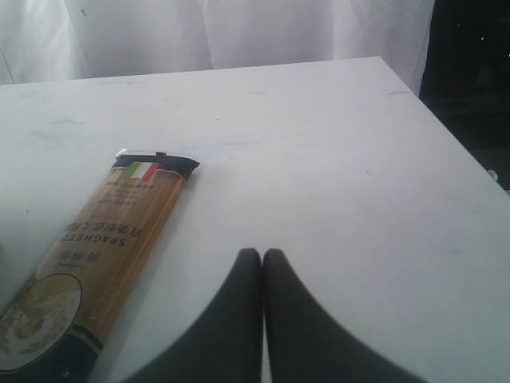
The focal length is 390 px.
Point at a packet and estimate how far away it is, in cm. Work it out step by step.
Position in the image: (104, 248)
Edge pixels: (52, 247), (131, 289)
Apparent size = sqrt((131 - 52)^2 + (289 - 247)^2) = 89 px
Actual size: about 8.0 cm
Distance from the camera = focal length * actual size / apparent size = 390 * 8.0 / 89 = 35.1 cm
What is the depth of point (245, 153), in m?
0.495
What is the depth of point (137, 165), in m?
0.433
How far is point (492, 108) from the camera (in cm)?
201.0
